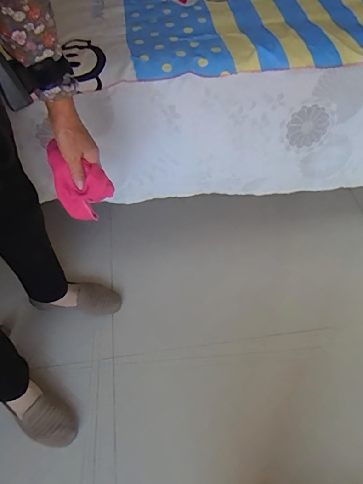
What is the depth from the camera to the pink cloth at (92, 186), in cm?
63.7
